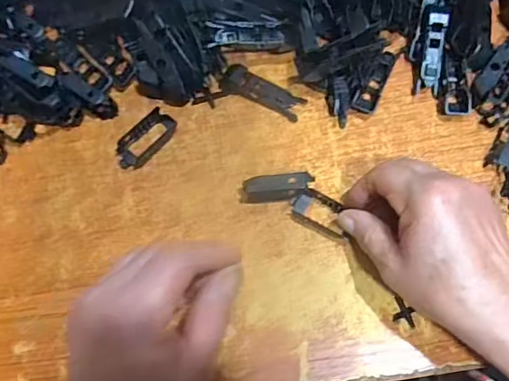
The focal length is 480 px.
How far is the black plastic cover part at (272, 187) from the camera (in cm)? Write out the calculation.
Edges: (240, 188), (313, 181)
True size ≈ 5.2 cm
Size in pixels = √((313 - 240)² + (188 - 181)²) = 73 px
Distance = focal length · true size / size in pixels = 480 · 5.2 / 73 = 34.2 cm
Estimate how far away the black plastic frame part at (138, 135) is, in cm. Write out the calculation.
Edges: (120, 166), (173, 118)
True size ≈ 5.4 cm
Size in pixels = √((173 - 120)² + (166 - 118)²) = 72 px
Distance = focal length · true size / size in pixels = 480 · 5.4 / 72 = 36.0 cm
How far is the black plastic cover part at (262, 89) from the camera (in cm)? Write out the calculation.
Edges: (219, 80), (297, 119)
True size ≈ 6.7 cm
Size in pixels = √((297 - 219)² + (119 - 80)²) = 87 px
Distance = focal length · true size / size in pixels = 480 · 6.7 / 87 = 37.0 cm
